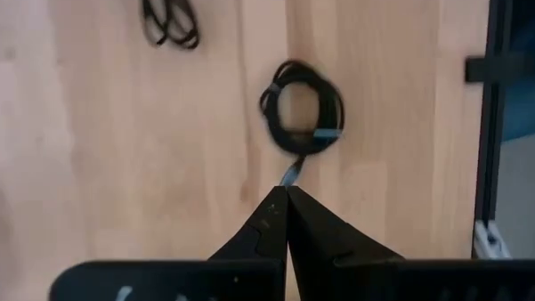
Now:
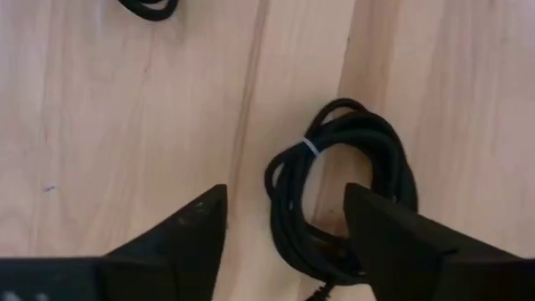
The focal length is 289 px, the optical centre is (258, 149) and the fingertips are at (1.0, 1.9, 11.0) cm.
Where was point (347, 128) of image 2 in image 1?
[290, 74]
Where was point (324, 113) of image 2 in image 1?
[280, 68]
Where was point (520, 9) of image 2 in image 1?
out of view
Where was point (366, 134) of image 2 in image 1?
[300, 73]
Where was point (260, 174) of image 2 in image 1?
[257, 107]
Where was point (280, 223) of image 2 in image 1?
[273, 127]
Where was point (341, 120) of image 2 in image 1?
[286, 71]
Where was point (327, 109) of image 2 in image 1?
[281, 66]
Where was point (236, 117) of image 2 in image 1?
[239, 83]
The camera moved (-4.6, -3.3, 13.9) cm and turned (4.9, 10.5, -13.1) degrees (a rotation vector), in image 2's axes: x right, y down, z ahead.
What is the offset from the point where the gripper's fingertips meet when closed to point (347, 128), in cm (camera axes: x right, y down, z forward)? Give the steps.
In image 1: (290, 74)
Lens distortion: small
Without the rotation = (290, 74) rotated by (-4.9, -10.5, 13.1) degrees = (250, 103)
Shift in x = 250 - 347 = -97 px
Pixels from centre = 250 - 258 = -8 px
Depth = (focal length · move right - pixels from centre · move ahead) / shift = (289 · (-4.6) - (-8) · 13.9) / (-97) = (-1329.4 - (-111.2)) / (-97) = -1218.2 / (-97) = 12.6 cm
Right of the camera = (x - centre x) · depth / focal length = (347 - 258) · 12.6 / 289 = 3.9 cm
Down from the camera = (y - centre y) · depth / focal length = (128 - 149) · 12.6 / 289 = -0.9 cm
Offset = (right, down, depth) - fingertips = (3.9, -0.9, 12.6) - (1.0, 1.9, 11.0) = (2.9, -2.8, 1.6) cm
Between the fingers? no
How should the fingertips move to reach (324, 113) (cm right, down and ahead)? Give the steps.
In image 1: (280, 68)
Lens distortion: small
Without the rotation = (280, 68) rotated by (-4.9, -10.5, 13.1) degrees = (242, 95)
Shift in x = 242 - 324 = -82 px
Pixels from centre = 242 - 258 = -16 px
Depth = (focal length · move right - pixels from centre · move ahead) / shift = (289 · (-4.6) - (-16) · 13.9) / (-82) = (-1329.4 - (-222.4)) / (-82) = -1107 / (-82) = 13.5 cm
Right of the camera = (x - centre x) · depth / focal length = (324 - 258) · 13.5 / 289 = 3.1 cm
Down from the camera = (y - centre y) · depth / focal length = (113 - 149) · 13.5 / 289 = -1.7 cm
Offset = (right, down, depth) - fingertips = (3.1, -1.7, 13.5) - (1.0, 1.9, 11.0) = (2.1, -3.6, 2.5) cm
Between the fingers? no
